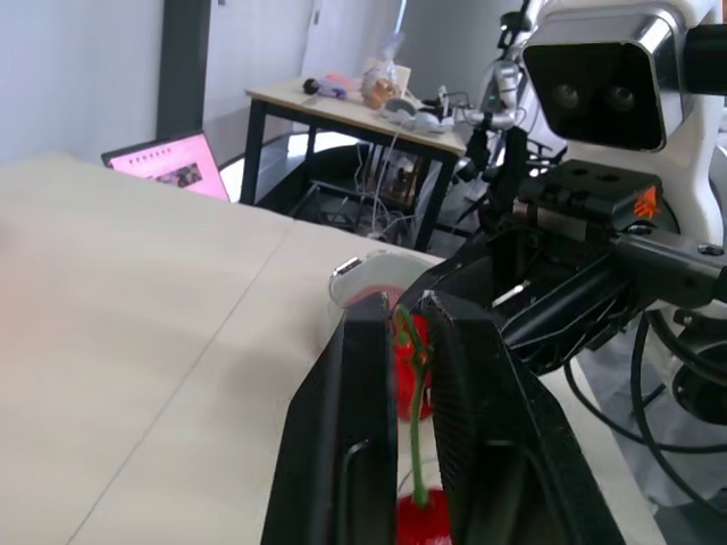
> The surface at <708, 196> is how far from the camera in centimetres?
The scene depth at the surface at <708, 196> is 15.4 centimetres.
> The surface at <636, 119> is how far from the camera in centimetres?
The scene depth at the surface at <636, 119> is 12.7 centimetres.
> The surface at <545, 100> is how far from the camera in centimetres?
The scene depth at the surface at <545, 100> is 14.0 centimetres.
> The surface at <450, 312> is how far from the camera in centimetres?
The scene depth at the surface at <450, 312> is 8.2 centimetres.
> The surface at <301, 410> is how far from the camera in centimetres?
The scene depth at the surface at <301, 410> is 6.8 centimetres.
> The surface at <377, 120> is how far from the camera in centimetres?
The scene depth at the surface at <377, 120> is 150.0 centimetres.
